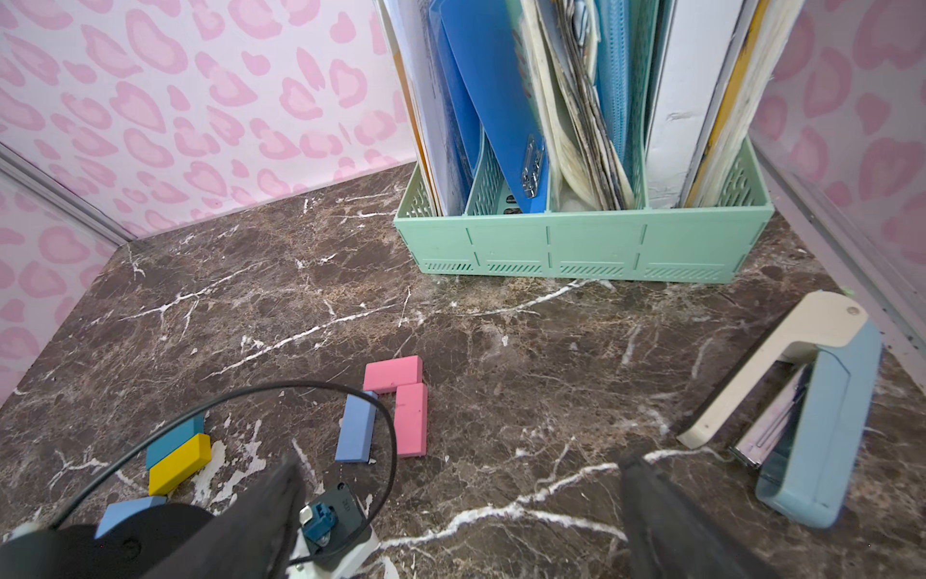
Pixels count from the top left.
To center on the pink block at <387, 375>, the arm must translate left.
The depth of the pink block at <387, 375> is 341 mm.
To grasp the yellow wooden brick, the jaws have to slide left.
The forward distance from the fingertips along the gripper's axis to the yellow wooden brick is 176 mm.
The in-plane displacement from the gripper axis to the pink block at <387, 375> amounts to 78 mm left and 139 mm down.
